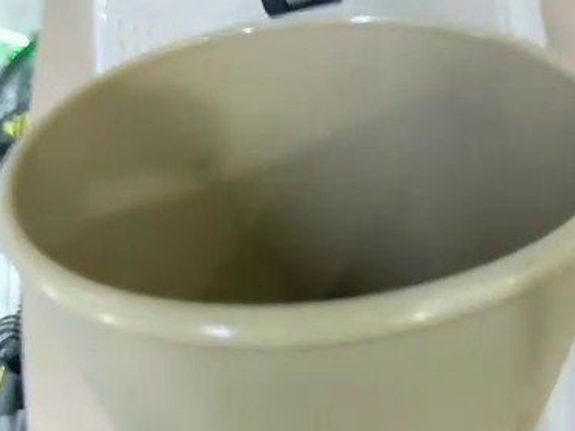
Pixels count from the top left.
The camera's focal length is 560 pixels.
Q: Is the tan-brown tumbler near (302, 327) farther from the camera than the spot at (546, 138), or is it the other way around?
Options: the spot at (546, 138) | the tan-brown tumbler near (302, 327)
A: the spot at (546, 138)
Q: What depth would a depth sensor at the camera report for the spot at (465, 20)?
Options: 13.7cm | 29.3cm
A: 29.3cm
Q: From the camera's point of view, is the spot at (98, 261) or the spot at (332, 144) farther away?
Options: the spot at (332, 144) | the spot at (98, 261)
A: the spot at (332, 144)
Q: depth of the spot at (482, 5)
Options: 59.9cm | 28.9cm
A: 28.9cm
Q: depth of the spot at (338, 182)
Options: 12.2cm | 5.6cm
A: 12.2cm
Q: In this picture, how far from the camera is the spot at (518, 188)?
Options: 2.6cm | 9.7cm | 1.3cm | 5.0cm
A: 9.7cm
